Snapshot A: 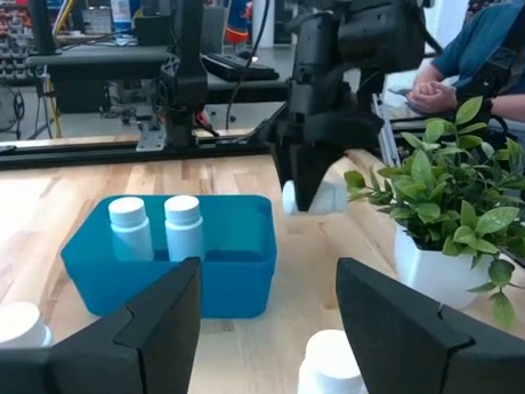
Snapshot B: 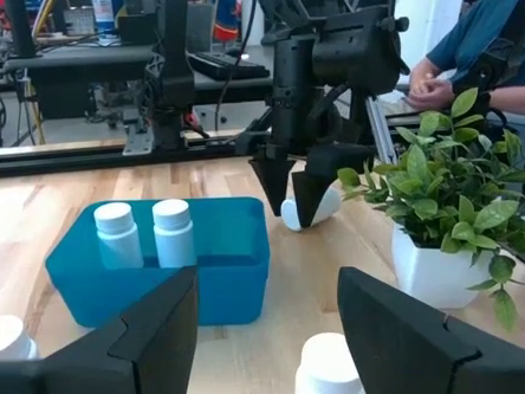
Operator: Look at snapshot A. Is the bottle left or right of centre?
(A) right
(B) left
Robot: (B)
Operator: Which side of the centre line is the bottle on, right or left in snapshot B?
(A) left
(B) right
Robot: (A)
